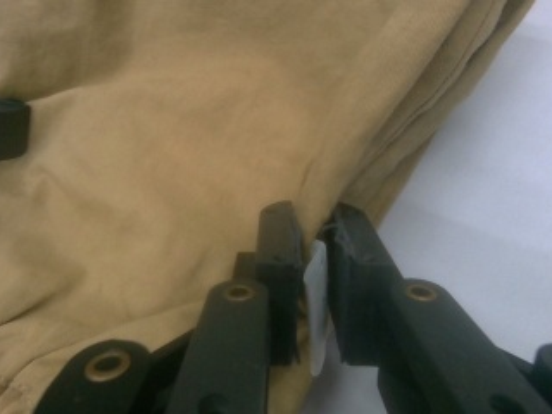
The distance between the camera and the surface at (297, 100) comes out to 0.10 meters.
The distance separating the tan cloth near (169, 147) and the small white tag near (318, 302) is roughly 0.06 meters.
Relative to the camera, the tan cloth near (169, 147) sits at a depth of 0.11 meters.
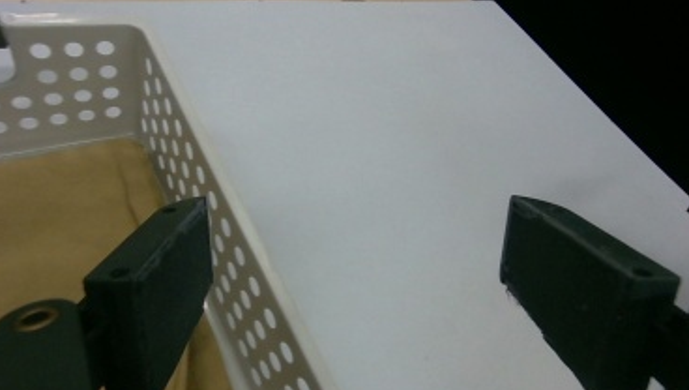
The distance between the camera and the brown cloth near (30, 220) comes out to 0.21 meters.
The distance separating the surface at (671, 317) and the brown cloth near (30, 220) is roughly 0.26 meters.
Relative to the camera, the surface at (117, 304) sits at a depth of 0.06 meters.
